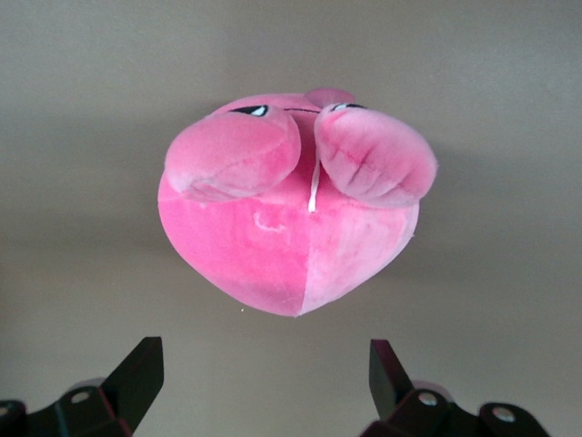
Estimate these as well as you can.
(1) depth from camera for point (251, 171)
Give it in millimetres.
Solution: It's about 130 mm away.
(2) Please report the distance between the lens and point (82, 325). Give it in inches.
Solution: Maybe 14.3 in.
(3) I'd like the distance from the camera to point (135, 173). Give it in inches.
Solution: Roughly 12.2 in from the viewpoint.
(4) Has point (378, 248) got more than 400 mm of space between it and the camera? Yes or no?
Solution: no
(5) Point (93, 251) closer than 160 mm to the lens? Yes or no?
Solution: no
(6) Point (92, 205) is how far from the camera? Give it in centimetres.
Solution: I'd say 31.9 cm.
